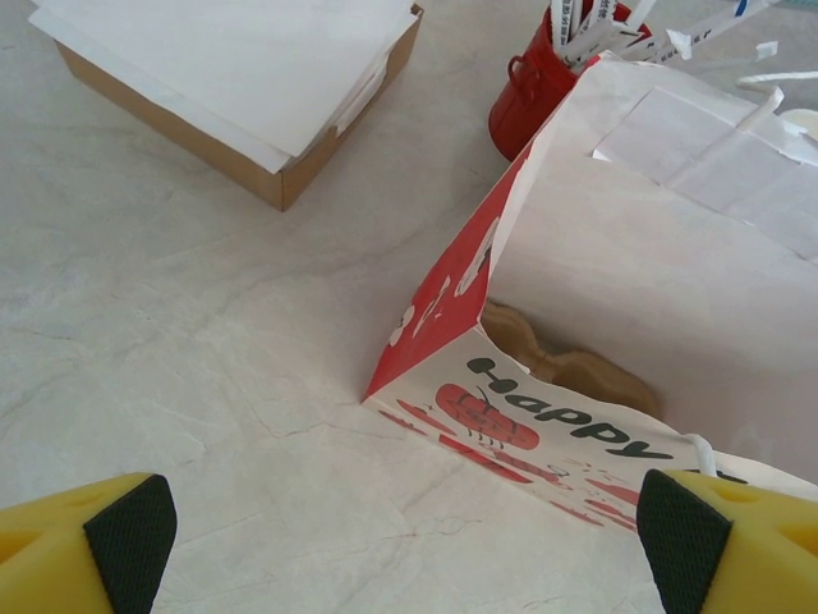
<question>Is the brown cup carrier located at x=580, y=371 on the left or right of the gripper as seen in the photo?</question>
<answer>For the brown cup carrier located at x=580, y=371, it's right.</answer>
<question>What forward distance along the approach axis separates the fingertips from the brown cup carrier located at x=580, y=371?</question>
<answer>Still 25.2 centimeters.</answer>
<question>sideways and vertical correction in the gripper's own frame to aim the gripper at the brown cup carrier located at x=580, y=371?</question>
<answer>To center the brown cup carrier located at x=580, y=371 on the tool axis, the gripper moves 13.6 centimeters right and 13.7 centimeters down.</answer>
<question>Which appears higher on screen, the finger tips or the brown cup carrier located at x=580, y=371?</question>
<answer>In the camera image, the brown cup carrier located at x=580, y=371 appears higher than the finger tips.</answer>
